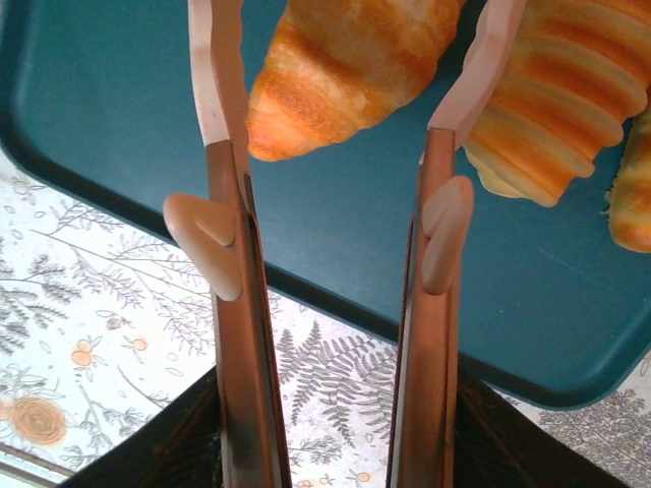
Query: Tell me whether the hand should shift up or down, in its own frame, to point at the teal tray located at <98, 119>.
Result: You'd move up.
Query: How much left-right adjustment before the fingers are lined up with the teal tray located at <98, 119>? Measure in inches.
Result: Should be 4.9 in to the left.
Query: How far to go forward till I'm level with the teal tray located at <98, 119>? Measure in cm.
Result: The teal tray located at <98, 119>: 14.7 cm.
